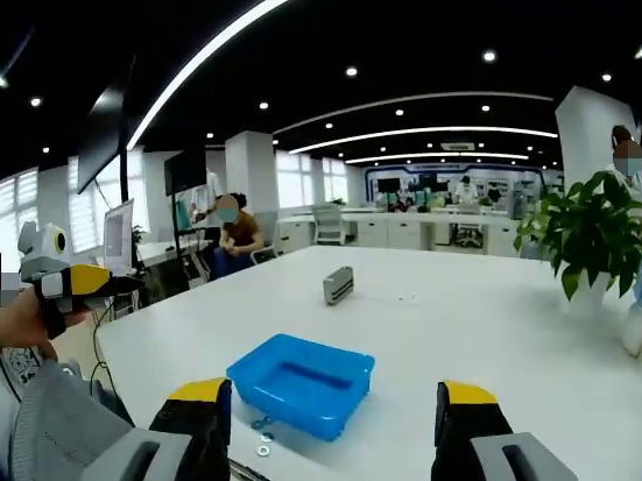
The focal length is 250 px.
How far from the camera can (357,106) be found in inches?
138.64

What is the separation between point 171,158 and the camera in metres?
1.784

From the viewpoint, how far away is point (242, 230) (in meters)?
2.129

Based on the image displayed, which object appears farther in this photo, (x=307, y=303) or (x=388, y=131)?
(x=388, y=131)

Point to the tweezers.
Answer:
[256, 478]

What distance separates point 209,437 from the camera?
76 mm

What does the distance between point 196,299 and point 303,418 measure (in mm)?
598

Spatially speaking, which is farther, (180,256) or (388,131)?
(388,131)

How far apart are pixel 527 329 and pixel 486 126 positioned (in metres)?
4.874

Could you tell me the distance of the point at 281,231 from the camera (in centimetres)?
377.1

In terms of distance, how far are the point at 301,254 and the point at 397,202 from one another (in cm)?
486.5

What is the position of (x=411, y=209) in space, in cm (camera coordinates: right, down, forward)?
(215.2, -77.9, 557.7)

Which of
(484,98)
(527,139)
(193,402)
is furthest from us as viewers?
(527,139)

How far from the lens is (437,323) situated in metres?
0.446

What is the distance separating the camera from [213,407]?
0.100m

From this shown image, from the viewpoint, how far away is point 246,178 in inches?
152.29

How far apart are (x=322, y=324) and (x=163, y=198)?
175.03 inches

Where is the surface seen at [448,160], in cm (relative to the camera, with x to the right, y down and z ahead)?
(295.6, -197.1, 506.9)
